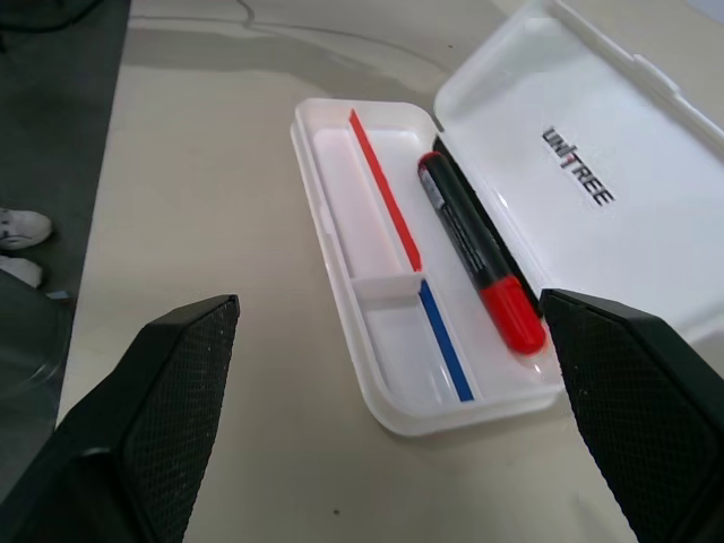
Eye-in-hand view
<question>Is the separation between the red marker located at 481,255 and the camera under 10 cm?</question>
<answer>No</answer>
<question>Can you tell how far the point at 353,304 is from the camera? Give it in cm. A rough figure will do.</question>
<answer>19</answer>
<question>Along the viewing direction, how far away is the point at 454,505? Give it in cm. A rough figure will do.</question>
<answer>16</answer>
